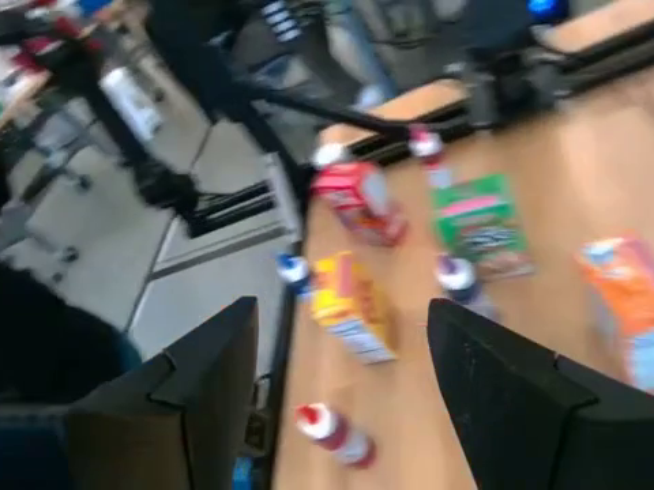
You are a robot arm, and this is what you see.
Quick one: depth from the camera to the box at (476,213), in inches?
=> approx. 16.4 inches
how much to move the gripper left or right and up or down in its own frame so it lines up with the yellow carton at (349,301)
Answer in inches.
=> 1.2 inches right, 5.8 inches down
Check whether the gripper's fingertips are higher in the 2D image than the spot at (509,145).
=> nope
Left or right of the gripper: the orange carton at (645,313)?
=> right
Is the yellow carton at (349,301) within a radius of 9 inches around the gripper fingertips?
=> nope
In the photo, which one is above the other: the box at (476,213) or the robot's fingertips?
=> the box at (476,213)
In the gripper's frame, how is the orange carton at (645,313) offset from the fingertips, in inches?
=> 8.2 inches right, 3.4 inches down, 6.0 inches forward
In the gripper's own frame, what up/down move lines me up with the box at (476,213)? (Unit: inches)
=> 2.6 inches down
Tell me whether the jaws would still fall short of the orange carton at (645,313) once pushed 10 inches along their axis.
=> nope
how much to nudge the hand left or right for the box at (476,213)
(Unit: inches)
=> 5.9 inches right
